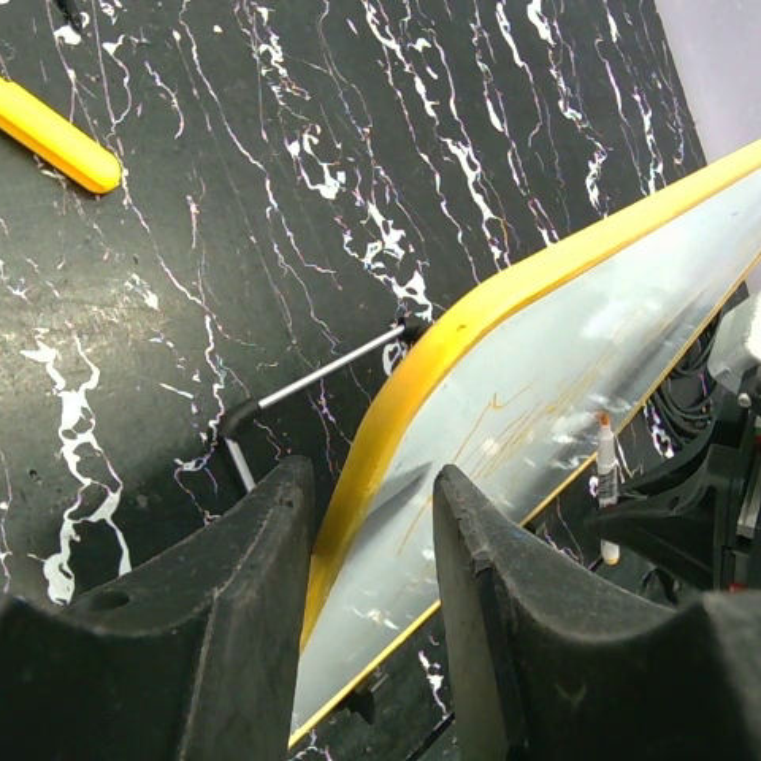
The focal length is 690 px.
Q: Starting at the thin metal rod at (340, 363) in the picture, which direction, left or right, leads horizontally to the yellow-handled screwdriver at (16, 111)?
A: left
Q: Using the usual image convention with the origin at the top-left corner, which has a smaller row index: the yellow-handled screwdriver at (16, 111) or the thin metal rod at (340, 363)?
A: the yellow-handled screwdriver
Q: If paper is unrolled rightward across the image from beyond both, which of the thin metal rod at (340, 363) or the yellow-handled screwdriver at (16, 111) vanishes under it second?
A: the thin metal rod
